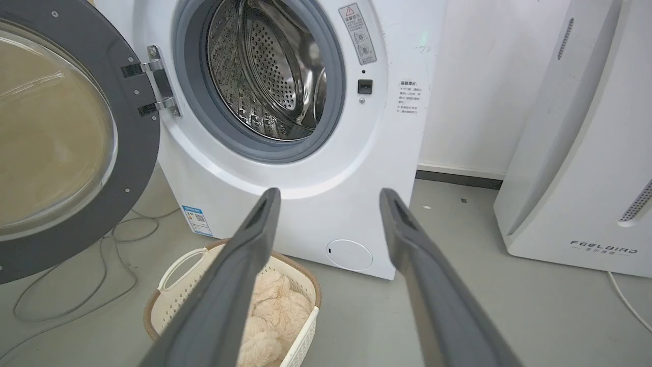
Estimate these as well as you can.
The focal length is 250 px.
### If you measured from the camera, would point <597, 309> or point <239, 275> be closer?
Closer: point <239, 275>

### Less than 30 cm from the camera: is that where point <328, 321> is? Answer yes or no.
no

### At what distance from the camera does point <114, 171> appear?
The depth is 44.9 cm.

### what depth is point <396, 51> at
It's roughly 33.5 cm from the lens.

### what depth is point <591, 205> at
51.6 cm, roughly.

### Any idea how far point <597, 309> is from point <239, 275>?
Roughly 85.4 cm in a straight line.

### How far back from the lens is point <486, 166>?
Point <486, 166> sits about 89.0 cm away.

